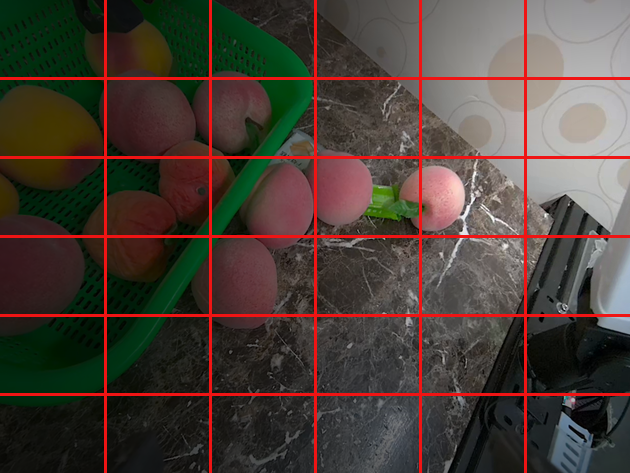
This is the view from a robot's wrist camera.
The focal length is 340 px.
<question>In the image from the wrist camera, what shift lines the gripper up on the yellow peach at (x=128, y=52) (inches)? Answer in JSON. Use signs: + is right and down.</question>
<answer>{"right_in": -8, "down_in": -4}</answer>
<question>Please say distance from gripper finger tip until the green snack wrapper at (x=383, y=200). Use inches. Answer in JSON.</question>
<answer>{"answer_in": 14}</answer>
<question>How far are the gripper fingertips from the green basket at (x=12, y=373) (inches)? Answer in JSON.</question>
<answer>{"answer_in": 8}</answer>
